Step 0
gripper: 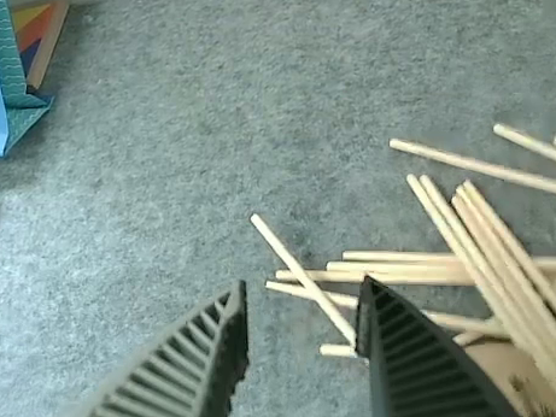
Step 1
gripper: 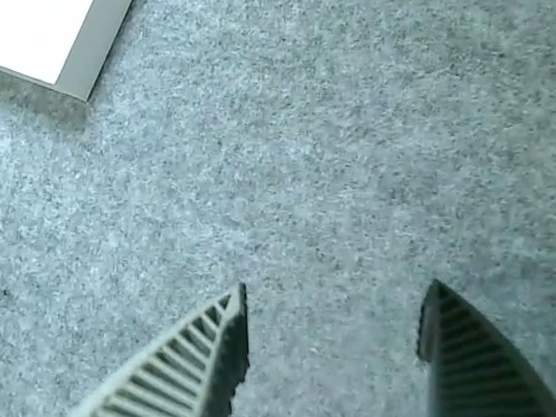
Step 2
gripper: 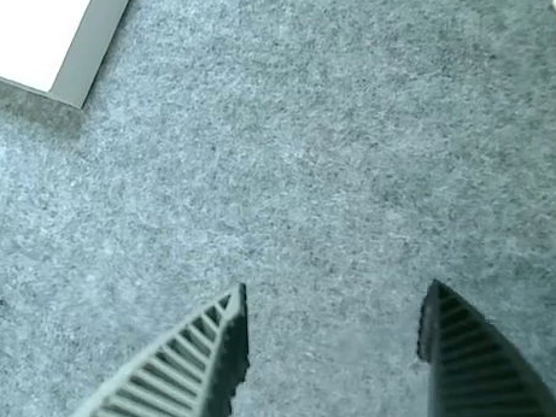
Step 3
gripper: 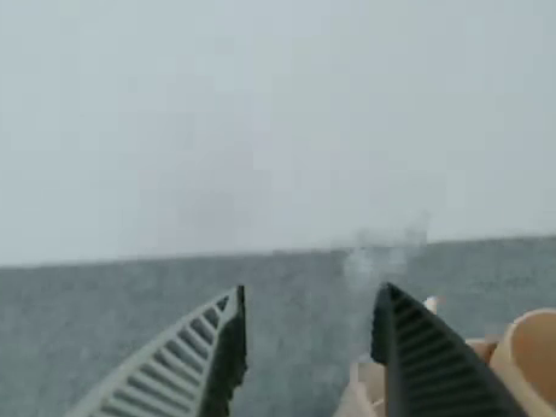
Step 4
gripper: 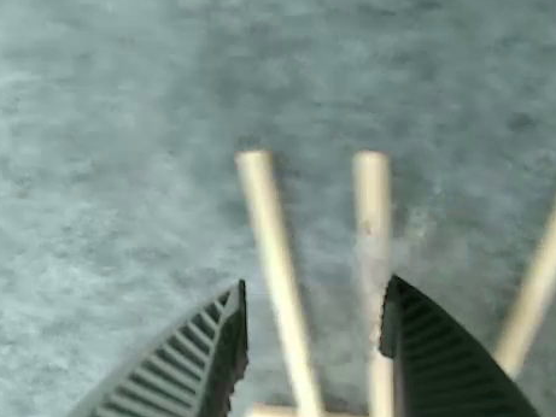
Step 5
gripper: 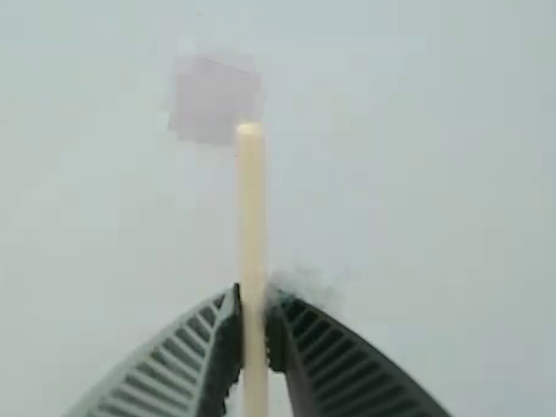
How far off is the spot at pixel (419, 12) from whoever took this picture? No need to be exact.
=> It's about 38 cm away.
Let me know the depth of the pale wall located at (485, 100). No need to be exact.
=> It's roughly 41 cm from the lens.
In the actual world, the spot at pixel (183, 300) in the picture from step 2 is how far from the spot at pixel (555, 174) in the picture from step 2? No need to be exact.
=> Estimated: 15 cm.
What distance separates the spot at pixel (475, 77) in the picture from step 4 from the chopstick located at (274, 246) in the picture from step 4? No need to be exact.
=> Best guess: 6 cm.
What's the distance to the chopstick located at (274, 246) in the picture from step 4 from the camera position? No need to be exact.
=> That's 14 cm.
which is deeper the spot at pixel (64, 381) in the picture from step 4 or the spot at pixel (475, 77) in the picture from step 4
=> The more distant is the spot at pixel (64, 381) in the picture from step 4.
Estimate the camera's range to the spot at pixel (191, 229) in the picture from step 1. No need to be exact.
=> I'd say 24 cm.
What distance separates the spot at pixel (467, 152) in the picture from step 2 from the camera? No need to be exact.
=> That's 20 cm.
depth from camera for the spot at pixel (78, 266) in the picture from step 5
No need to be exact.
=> 34 cm or so.
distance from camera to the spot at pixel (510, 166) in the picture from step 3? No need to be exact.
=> Depth: 58 cm.
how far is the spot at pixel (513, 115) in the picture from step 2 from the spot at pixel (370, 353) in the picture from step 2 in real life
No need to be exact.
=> Estimated: 10 cm.
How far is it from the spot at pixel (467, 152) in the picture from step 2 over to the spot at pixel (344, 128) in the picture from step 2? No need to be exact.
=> Close to 5 cm.
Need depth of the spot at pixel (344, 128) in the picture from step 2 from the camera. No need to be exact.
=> It's 22 cm away.
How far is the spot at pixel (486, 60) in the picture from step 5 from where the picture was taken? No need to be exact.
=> That's 40 cm.
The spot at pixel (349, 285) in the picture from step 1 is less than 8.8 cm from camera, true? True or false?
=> False.
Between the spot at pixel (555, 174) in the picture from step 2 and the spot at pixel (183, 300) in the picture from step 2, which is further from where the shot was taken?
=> the spot at pixel (183, 300) in the picture from step 2
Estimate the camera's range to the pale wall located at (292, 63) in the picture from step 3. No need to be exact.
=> Roughly 43 cm from the viewpoint.
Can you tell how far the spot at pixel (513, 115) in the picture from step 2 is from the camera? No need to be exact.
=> Depth: 19 cm.
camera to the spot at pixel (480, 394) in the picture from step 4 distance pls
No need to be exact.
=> Approximately 9 cm.
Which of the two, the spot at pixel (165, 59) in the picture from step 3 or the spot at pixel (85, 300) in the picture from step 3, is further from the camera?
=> The spot at pixel (85, 300) in the picture from step 3 is more distant.
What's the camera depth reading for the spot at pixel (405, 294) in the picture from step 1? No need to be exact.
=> Roughly 19 cm.
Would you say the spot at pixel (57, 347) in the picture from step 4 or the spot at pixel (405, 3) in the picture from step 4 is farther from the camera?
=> the spot at pixel (57, 347) in the picture from step 4
